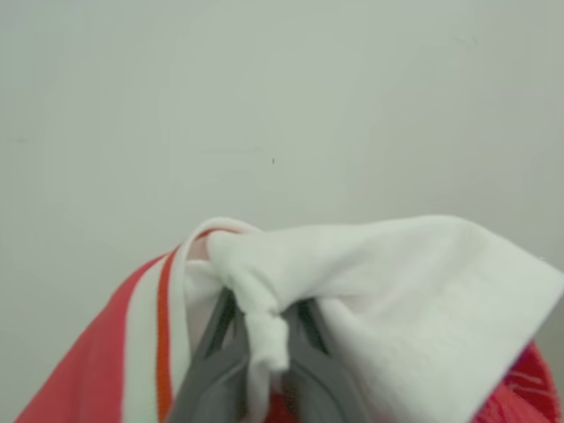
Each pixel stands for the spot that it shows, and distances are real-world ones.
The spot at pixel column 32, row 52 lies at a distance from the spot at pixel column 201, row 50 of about 211 mm.
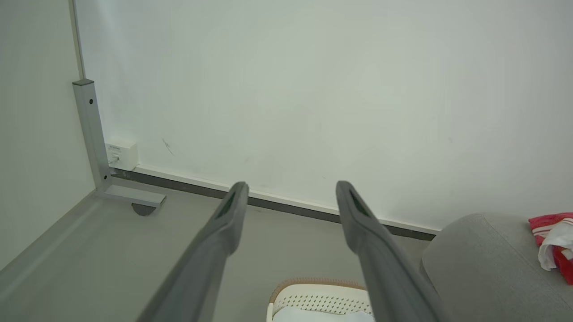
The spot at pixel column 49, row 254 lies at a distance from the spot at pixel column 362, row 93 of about 928 mm.
